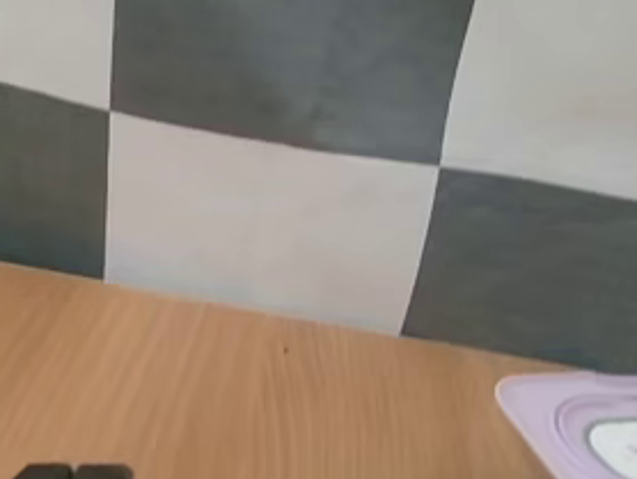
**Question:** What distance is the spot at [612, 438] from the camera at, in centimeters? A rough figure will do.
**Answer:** 29 centimeters.

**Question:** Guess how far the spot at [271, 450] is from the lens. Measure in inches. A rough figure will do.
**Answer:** 14 inches.

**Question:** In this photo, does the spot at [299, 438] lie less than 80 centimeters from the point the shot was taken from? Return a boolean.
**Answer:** True

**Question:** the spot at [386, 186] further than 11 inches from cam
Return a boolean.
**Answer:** True

